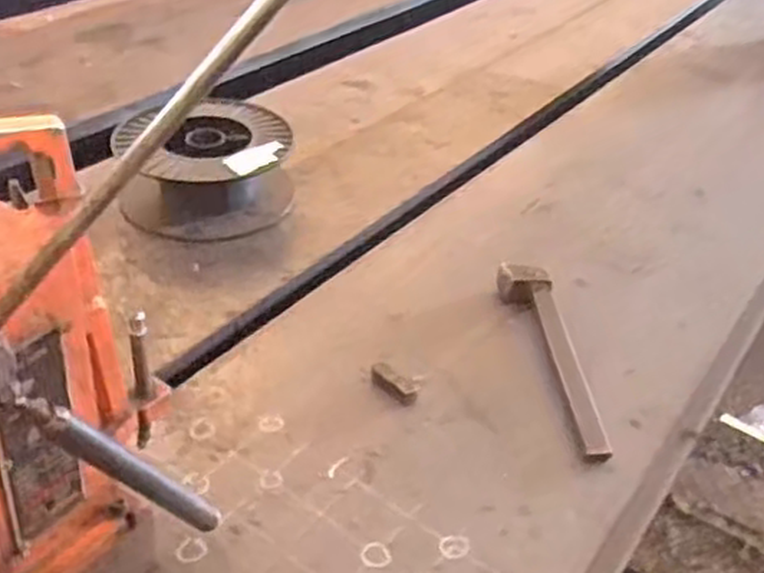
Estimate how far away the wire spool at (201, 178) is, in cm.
127.3
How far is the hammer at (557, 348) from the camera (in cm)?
102.1
